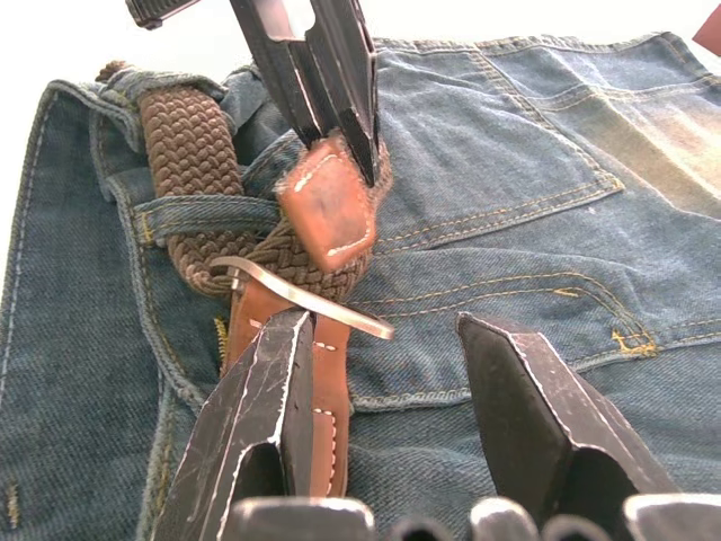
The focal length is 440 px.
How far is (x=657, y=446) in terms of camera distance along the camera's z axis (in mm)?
145

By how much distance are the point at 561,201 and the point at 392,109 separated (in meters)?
0.102

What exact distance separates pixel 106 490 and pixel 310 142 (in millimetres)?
113

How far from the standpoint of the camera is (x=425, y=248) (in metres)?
0.184

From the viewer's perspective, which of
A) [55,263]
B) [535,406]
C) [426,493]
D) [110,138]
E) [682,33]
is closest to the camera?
[535,406]

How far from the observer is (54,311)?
0.134 meters

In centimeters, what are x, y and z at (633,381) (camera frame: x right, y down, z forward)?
(9.9, 4.0, 15.9)

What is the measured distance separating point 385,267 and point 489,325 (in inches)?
3.38

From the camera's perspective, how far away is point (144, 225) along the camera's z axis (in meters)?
0.142

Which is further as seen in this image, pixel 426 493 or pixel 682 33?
pixel 682 33

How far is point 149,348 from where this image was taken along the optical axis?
0.437ft

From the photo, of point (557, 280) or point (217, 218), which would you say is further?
point (557, 280)

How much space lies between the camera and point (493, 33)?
32.4cm

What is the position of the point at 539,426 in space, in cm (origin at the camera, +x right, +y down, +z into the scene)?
(2.7, 2.3, 6.6)

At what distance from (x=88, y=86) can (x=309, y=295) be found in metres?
0.136

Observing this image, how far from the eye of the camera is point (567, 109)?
0.277 meters

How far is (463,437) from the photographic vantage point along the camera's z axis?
0.445ft

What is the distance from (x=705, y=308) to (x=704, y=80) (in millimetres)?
252

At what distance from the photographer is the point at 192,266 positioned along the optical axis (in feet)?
0.442

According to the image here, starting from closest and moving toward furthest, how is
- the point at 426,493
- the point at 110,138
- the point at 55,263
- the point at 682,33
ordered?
the point at 426,493 → the point at 55,263 → the point at 110,138 → the point at 682,33

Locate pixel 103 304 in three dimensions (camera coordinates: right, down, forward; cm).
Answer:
(-8.2, 1.1, 13.8)

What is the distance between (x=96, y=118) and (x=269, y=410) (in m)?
0.167

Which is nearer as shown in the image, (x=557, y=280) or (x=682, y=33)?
(x=557, y=280)
